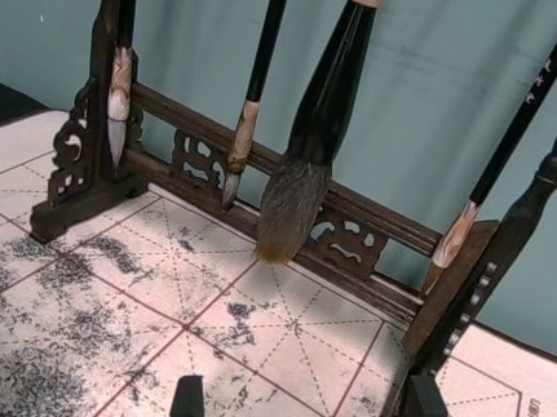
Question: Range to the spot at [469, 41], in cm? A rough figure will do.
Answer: Approx. 31 centimeters.

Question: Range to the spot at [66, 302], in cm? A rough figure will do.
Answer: Approx. 30 centimeters.

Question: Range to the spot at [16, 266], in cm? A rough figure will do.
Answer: Approx. 31 centimeters.

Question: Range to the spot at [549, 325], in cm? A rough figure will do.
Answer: Approx. 35 centimeters.

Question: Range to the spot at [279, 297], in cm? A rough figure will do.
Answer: Approx. 34 centimeters.

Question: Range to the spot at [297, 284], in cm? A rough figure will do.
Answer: Approx. 36 centimeters.

